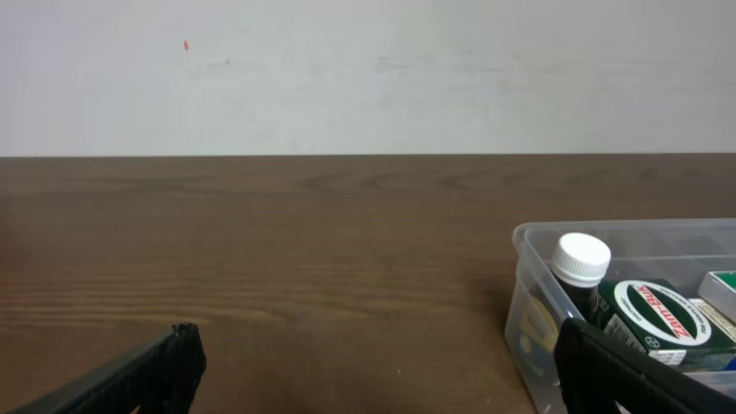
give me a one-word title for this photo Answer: tabletop
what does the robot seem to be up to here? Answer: it's hard to say for sure, but it may be about to take something out of the bin or put something in, since its open gripper is right by it.
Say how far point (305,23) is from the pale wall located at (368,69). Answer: They're about 11 centimeters apart.
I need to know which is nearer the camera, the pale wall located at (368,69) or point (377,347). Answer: Point (377,347) is closest.
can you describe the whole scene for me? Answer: a dark wooden surface fills most of the view, with a plain whitish wall or panel behind it. on the right there's a clear plastic bin holding a dark bottle with a white cap and some small boxes, one of them green with a white oval and red lettering. two black gripper fingers poke in from the bottom corners.
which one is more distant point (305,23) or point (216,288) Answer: Point (305,23) is further.
